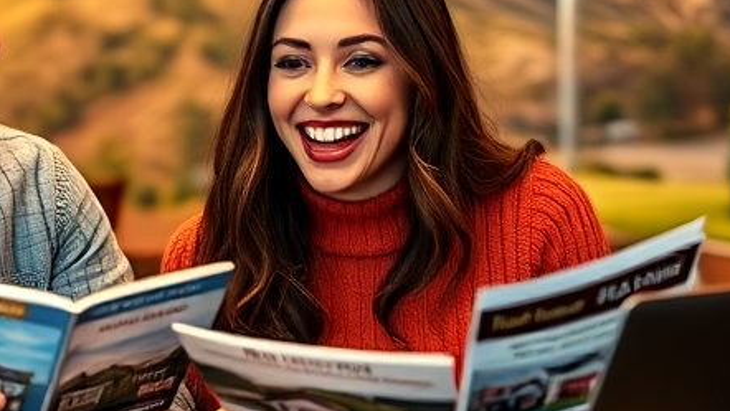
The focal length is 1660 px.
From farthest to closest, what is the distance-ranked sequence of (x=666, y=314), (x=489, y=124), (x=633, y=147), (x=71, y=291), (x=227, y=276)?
(x=633, y=147)
(x=489, y=124)
(x=71, y=291)
(x=227, y=276)
(x=666, y=314)

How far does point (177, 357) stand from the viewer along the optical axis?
4.69ft

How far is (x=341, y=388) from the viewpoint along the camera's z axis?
4.21 feet

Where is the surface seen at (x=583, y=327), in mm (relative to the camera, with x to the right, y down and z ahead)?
(159, 90, 1246)

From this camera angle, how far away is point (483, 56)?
5.24 metres

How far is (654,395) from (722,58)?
13.3 feet

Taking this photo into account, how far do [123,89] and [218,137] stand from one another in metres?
3.38

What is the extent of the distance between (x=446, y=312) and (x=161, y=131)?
11.5 ft

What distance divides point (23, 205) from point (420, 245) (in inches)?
20.1

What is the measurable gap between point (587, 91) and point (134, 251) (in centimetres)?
147

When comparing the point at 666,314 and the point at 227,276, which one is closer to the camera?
the point at 666,314

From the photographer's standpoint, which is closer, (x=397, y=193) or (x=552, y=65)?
(x=397, y=193)

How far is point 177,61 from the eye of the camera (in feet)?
18.0

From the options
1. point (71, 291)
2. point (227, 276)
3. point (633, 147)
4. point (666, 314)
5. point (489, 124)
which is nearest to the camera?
point (666, 314)

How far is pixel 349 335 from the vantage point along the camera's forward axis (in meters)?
2.11

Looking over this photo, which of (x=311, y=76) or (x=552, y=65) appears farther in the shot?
(x=552, y=65)

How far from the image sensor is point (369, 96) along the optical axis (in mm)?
2087

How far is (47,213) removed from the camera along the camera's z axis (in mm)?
1933

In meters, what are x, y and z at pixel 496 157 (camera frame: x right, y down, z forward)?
(0.17, -0.06, 2.19)

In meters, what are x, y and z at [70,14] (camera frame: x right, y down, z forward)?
(-0.99, -0.65, 5.55)

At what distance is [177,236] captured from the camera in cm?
219

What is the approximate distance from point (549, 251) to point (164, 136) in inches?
137

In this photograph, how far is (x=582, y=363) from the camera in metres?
1.28
